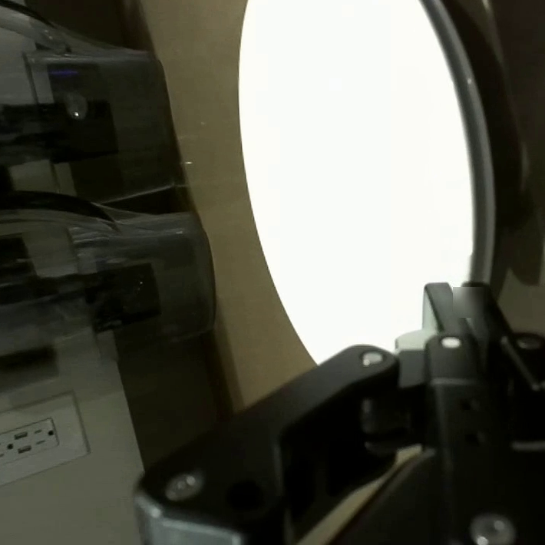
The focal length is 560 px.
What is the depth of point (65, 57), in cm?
55.7
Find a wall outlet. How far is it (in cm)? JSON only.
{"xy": [14, 444], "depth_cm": 64.9}
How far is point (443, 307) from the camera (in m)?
0.151
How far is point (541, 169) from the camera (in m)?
0.180
